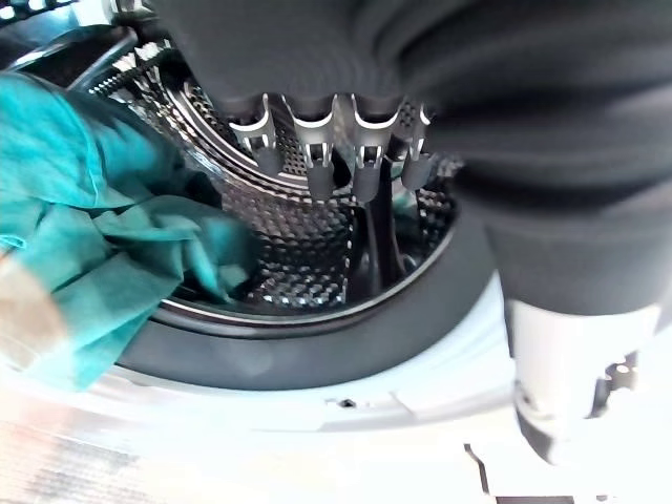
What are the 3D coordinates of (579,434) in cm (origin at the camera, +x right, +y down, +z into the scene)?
(9.5, 6.6, 13.3)

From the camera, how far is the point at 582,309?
0.073 m

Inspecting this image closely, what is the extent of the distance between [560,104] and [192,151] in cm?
67.1

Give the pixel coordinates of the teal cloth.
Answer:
(96, 242)

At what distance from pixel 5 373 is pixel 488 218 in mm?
229

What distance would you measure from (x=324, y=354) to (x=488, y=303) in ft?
0.327

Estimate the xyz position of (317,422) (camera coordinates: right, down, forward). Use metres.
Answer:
(-0.018, 0.105, 0.228)

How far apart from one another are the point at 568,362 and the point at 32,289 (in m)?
0.232

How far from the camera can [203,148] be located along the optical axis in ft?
2.028

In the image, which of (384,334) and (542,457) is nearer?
(542,457)

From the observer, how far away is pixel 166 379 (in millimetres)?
206

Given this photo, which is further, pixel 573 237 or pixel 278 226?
pixel 278 226

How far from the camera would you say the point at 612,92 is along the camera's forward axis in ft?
0.145

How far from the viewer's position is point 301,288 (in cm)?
49.7

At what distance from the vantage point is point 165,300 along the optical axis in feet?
0.650

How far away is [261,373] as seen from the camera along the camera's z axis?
209 millimetres

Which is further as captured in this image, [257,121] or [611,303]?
[257,121]

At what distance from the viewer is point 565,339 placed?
0.083m
